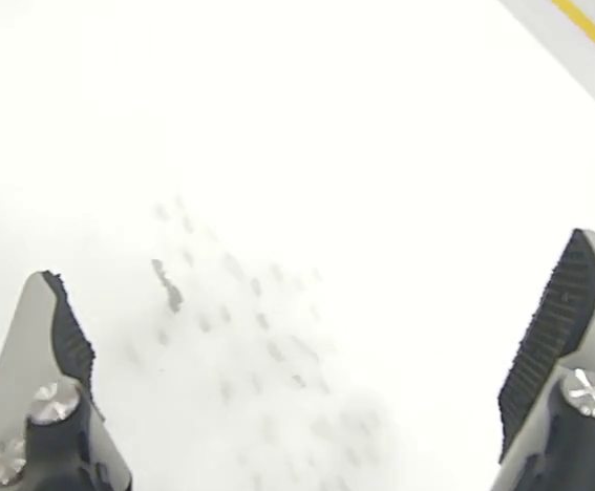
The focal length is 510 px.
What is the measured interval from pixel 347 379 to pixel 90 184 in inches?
5.75

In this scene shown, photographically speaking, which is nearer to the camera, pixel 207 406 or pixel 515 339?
pixel 207 406

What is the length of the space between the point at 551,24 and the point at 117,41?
1840 millimetres

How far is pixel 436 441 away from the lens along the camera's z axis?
218 millimetres

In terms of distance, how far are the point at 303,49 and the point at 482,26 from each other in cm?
14.5

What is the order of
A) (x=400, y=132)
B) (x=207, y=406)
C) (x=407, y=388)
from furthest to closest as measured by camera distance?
(x=400, y=132)
(x=407, y=388)
(x=207, y=406)

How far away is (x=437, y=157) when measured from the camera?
28.7cm

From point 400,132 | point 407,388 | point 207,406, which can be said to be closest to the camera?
point 207,406

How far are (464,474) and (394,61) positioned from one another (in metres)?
0.236

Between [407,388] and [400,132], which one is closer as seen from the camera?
[407,388]

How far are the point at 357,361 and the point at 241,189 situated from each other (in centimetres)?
9.8

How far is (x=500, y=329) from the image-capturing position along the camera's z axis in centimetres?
25.1

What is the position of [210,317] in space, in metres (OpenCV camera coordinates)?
(-0.035, 0.030, 0.215)

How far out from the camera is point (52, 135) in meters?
0.233

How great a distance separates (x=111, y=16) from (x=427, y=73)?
0.630 ft

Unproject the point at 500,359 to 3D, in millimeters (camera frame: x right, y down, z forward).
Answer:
(101, 55, 244)

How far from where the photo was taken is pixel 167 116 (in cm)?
25.2

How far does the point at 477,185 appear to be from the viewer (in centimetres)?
28.8

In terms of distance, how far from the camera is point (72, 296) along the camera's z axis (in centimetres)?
20.4

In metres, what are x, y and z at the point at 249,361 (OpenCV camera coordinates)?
(-0.018, 0.048, 0.211)

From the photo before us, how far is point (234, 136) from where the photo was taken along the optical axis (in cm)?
25.7

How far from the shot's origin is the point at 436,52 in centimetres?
32.6
